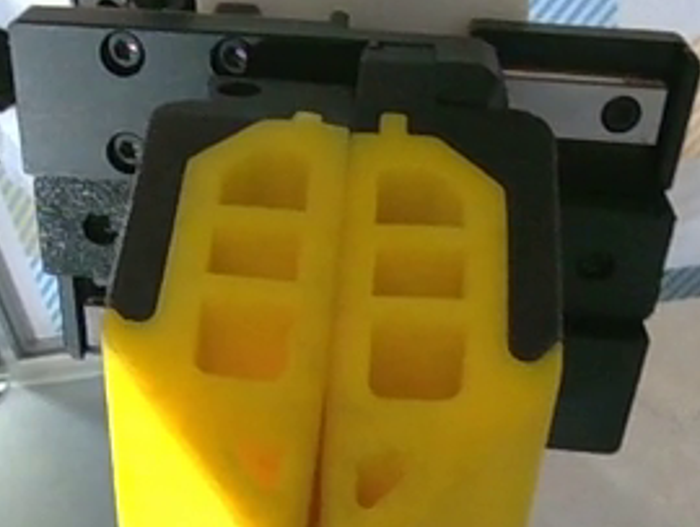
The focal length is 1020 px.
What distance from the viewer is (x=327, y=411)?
0.104 m

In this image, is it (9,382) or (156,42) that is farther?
(9,382)

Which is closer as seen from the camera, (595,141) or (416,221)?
(416,221)

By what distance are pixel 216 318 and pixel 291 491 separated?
0.076ft

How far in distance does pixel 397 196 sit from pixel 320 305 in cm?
2.2

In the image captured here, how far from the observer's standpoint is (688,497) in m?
0.564

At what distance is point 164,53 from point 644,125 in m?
0.073

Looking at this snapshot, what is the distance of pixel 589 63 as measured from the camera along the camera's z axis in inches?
6.41

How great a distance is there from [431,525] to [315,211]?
4.0 centimetres

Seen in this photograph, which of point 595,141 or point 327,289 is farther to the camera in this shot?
point 595,141

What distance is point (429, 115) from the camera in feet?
0.443

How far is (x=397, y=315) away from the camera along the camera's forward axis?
4.38 inches

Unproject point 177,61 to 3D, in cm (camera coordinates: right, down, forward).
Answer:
(-2.5, -2.9, 15.2)

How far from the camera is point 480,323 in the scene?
4.36 inches

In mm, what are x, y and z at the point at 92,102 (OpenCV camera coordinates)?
(-39, -24, 155)

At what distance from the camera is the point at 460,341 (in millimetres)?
110

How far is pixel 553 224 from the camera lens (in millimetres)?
121

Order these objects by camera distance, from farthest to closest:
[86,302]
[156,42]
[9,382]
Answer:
1. [9,382]
2. [86,302]
3. [156,42]

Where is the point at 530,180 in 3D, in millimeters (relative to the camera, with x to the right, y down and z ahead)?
(21, -10, 126)

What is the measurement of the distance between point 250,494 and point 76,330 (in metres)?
0.095

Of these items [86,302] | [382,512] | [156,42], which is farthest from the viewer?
[86,302]

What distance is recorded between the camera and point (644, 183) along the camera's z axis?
166 mm
